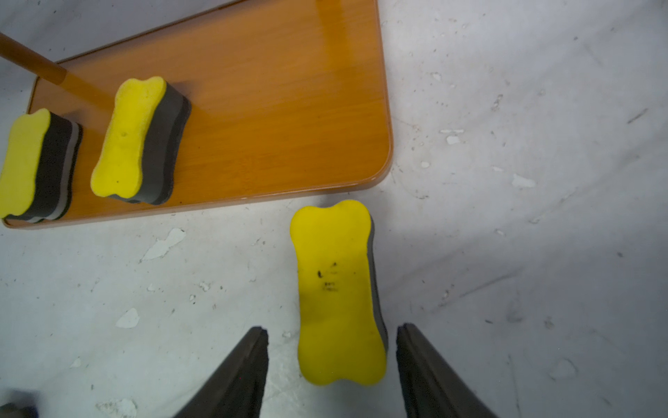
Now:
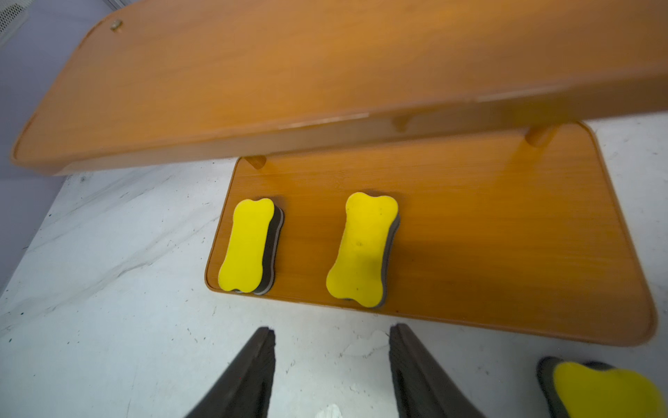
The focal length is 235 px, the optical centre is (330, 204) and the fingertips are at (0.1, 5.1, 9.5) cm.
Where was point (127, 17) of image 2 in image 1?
out of view
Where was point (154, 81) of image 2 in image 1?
out of view
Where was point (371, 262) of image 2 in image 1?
[132, 150]
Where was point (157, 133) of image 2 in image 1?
out of view
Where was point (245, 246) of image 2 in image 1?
[18, 167]
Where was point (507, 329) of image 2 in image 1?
[276, 195]
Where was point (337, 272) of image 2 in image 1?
[101, 169]
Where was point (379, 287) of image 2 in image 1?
[137, 174]
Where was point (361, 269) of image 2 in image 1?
[123, 160]
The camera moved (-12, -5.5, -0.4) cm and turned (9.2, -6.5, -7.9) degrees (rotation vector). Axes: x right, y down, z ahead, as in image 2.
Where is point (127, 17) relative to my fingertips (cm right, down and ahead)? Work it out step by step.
Match in image 1: out of view, so can't triangulate
Depth ≈ 12.6 cm
Right of the camera ≈ -11.0 cm
Down from the camera ≈ -9.4 cm
From the fingertips = (right, down, depth) − fingertips = (-11.0, -9.4, 12.6) − (0.1, 5.1, 9.5) = (-11.1, -14.5, 3.1) cm
Between the fingers? no
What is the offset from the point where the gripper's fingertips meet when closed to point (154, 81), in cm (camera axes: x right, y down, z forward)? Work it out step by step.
Match in image 1: out of view, so can't triangulate
Depth ≈ 9.1 cm
Right of the camera ≈ -6.8 cm
Down from the camera ≈ -4.4 cm
From the fingertips = (right, down, depth) − fingertips = (-6.8, -4.4, 9.1) − (0.1, 5.1, 9.5) = (-6.9, -9.5, -0.4) cm
Between the fingers? no
